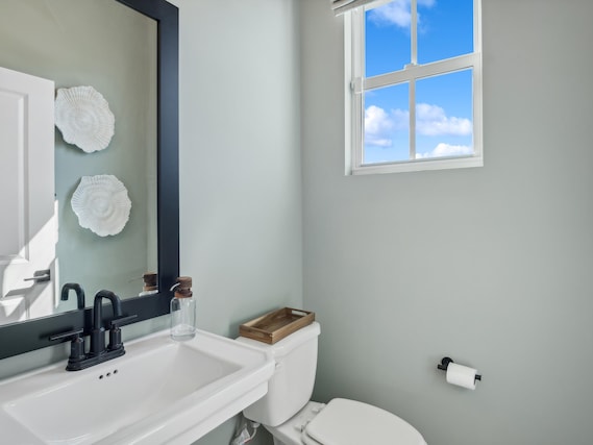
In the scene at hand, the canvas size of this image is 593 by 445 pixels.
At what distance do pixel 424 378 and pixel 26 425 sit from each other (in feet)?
4.65

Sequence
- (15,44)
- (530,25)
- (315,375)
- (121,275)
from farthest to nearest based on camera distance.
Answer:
(315,375) → (530,25) → (121,275) → (15,44)

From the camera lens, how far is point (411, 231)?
1.50 m

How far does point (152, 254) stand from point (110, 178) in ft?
0.91

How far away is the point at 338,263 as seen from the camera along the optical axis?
1716 mm

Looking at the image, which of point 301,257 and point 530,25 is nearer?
point 530,25

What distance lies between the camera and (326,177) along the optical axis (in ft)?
5.74

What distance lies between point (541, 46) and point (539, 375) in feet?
4.03

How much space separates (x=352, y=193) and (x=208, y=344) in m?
0.99

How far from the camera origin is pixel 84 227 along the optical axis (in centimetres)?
97

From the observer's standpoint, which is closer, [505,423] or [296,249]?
[505,423]

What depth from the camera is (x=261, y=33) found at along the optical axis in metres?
1.55

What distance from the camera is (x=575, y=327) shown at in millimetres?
1199

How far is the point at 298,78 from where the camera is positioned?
71.6 inches

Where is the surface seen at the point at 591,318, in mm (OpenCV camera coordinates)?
(1034, 336, 1173)

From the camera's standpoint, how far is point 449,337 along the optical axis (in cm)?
143

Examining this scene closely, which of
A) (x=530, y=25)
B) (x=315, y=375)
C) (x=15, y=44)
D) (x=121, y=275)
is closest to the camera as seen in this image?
(x=15, y=44)

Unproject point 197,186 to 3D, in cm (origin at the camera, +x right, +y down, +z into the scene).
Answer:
(-38, -14, 125)

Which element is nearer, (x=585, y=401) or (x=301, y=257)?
(x=585, y=401)

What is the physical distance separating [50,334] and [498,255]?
1.52 m

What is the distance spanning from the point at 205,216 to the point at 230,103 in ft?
1.62

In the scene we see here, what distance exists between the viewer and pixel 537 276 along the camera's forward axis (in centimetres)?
126

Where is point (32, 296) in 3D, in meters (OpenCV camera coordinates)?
(-0.68, 0.19, 0.84)
